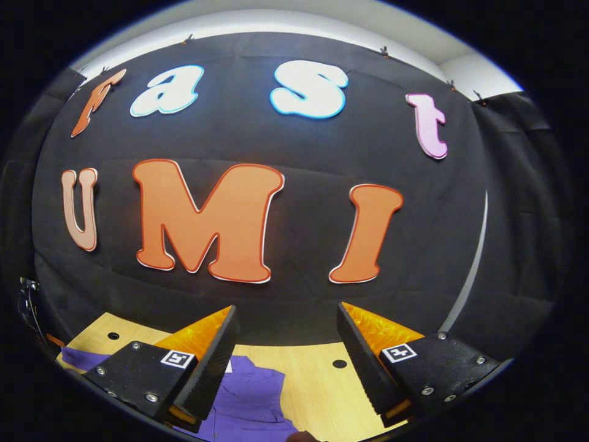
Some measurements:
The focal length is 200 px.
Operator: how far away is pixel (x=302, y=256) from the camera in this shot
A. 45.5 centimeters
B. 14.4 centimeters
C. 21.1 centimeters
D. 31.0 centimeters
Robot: A.
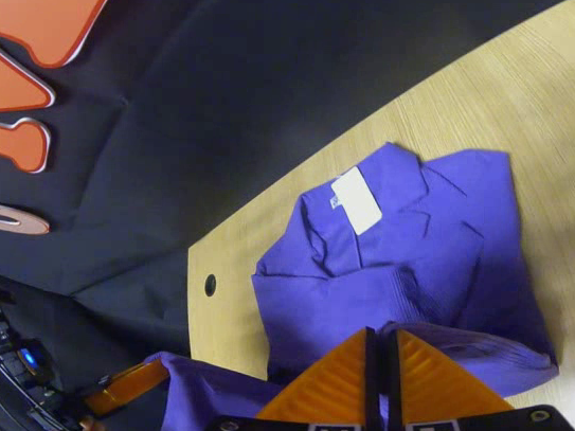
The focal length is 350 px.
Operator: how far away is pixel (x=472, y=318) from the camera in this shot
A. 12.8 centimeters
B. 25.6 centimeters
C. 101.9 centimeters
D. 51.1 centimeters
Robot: B.
